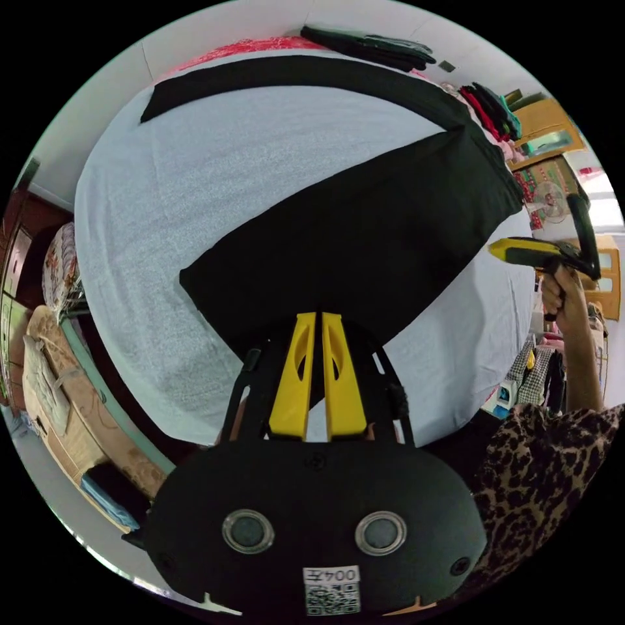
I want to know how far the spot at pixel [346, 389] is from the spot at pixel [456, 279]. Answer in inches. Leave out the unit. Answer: 10.9
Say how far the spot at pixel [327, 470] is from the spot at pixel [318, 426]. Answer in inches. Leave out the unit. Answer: 7.1
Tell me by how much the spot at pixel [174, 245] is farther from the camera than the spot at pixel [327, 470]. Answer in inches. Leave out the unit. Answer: 4.3
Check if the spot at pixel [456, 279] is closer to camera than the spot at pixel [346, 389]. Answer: No
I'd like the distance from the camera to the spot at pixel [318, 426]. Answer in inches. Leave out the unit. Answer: 7.9
